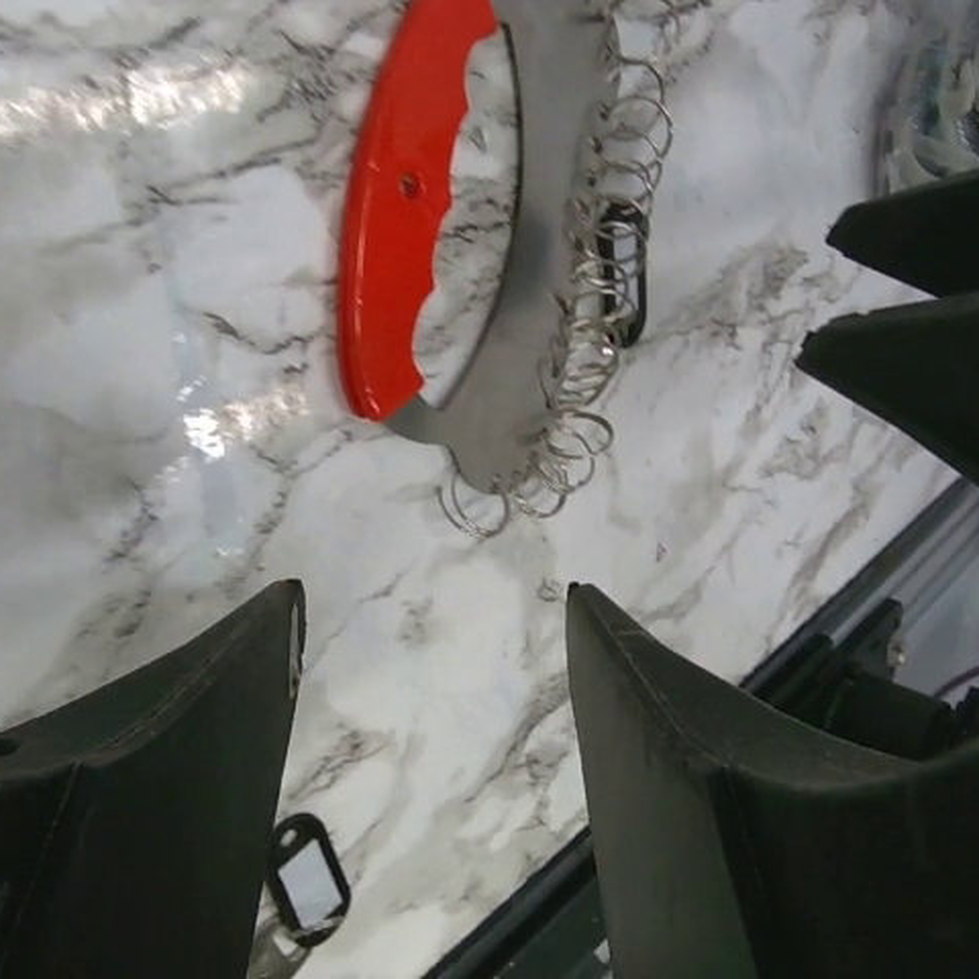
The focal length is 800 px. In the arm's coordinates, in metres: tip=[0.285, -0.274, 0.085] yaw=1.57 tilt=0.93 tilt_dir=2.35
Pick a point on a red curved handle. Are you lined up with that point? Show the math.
Red curved handle: pixel (400, 194)
Going straight down, the gripper lands at: (248, 520)
Offset right in the image ≈ 0.043 m
Offset up in the image ≈ 0.078 m
Image right, in the arm's axes = (cos(yaw), sin(yaw)) = (cos(1.57), sin(1.57)) = (0.001, 1.000)
Image up, in the arm's axes = (-sin(yaw), cos(yaw)) = (-1.000, 0.001)
Move = offset right * image right + offset up * image up = 0.043 * (0.001, 1.000) + 0.078 * (-1.000, 0.001) = (-0.078, 0.043) m
Goal = tip + move = (0.285, -0.274) + (-0.078, 0.043) = (0.207, -0.231) m
Distance to move = sqrt((-0.078)^2 + 0.043^2) = 0.089 m
Lined up (within 0.02 m)? 0.089 >= 0.02, so no
